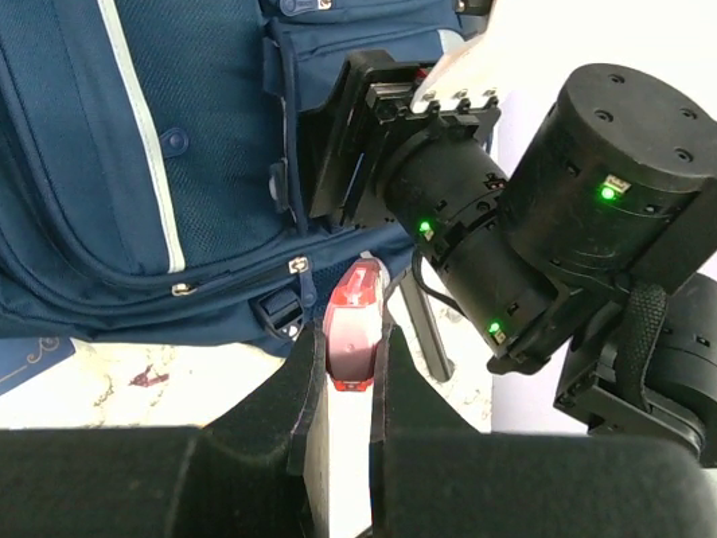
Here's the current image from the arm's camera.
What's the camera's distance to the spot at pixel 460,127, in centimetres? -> Approximately 26.2 cm.
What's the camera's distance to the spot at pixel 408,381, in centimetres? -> Approximately 9.9 cm.
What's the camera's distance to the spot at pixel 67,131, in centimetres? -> Approximately 22.8 cm.
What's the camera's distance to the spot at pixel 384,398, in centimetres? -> Approximately 9.1 cm.
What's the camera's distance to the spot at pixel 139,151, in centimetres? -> Approximately 25.4 cm.
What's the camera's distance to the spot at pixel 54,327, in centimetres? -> Approximately 24.2 cm.
